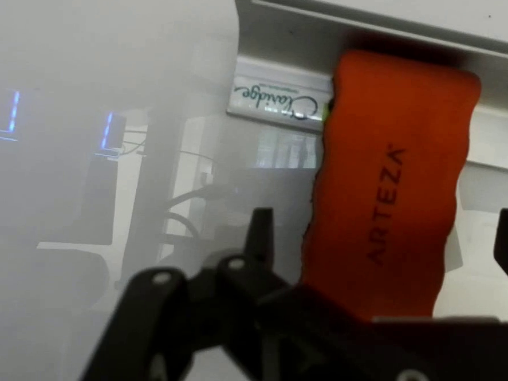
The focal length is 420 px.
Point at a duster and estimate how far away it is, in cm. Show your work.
Location: (393, 141)
Edges: (316, 175), (456, 203)
Apparent span = sqrt((456 - 316)^2 + (203 - 175)^2) = 143 px
Real span: about 5.1 cm
Depth = focal length * real span / apparent span = 420 * 5.1 / 143 = 15.0 cm
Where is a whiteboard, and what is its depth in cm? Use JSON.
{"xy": [21, 209], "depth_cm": 19.5}
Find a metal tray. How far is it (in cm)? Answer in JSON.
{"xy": [290, 40], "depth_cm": 16.2}
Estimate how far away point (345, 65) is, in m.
0.149
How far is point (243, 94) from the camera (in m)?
0.189
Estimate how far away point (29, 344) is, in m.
0.195
